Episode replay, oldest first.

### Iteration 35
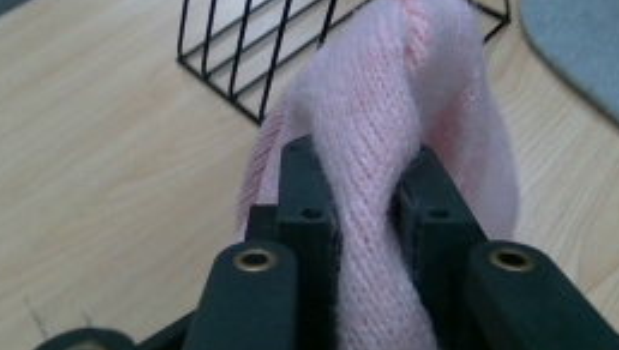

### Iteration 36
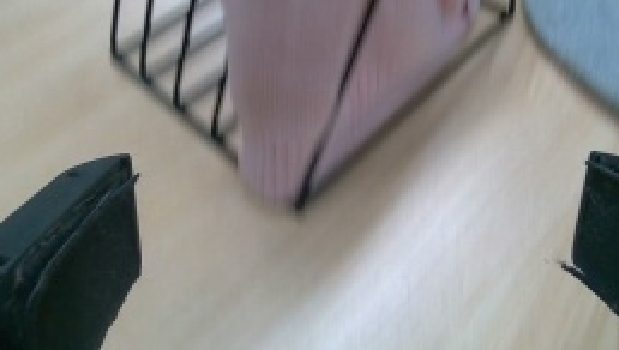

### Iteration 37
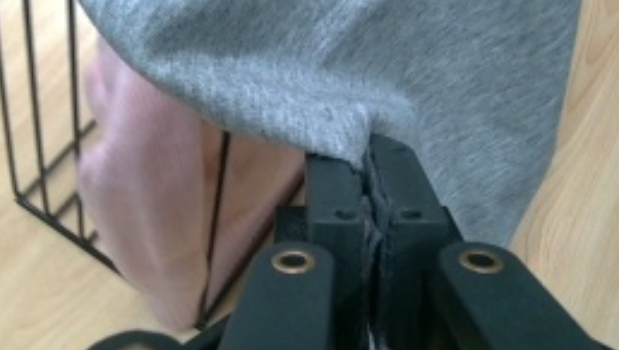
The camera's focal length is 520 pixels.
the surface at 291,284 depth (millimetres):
67
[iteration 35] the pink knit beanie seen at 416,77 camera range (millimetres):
95
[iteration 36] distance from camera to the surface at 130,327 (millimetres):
218
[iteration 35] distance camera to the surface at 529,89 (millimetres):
340
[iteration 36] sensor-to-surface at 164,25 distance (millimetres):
323
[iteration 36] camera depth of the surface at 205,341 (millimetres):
215
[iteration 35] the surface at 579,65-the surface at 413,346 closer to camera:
surface at 413,346
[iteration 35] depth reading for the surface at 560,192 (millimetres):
294
